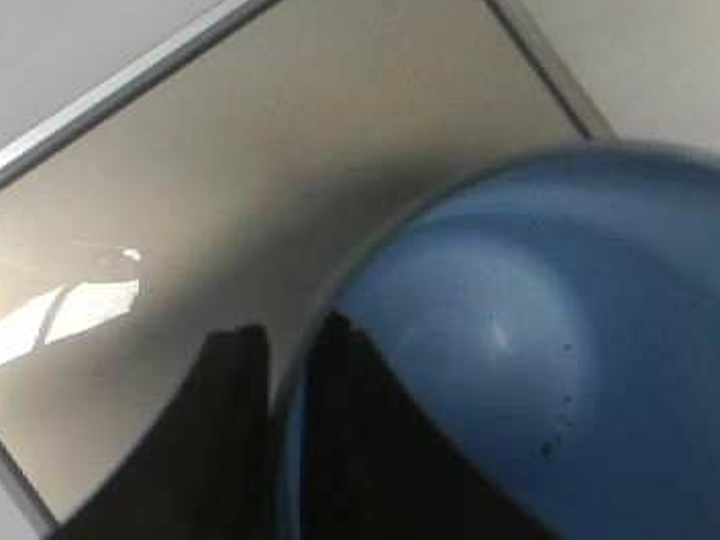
Q1. What depth would a depth sensor at the camera report for pixel (168, 178)? Round it. Spell it out.
A1. Eight inches

Q2. Which of pixel (266, 147) and pixel (251, 418) is the camera farther from?
A2. Pixel (266, 147)

Q3. Guess how far pixel (398, 113) is from the lens. Round it. Spell it out.
A3. Eight inches

Q4. Are the camera and pixel (459, 483) separated by more than 7 inches? (Y/N)
A4. N

Q5. how far away is pixel (612, 475) from the camera in this shot
Round it. Spell it out.
A5. Seven inches

Q6. Please give distance of pixel (612, 475) from pixel (168, 178). Round it. Spell it out.
A6. Four inches

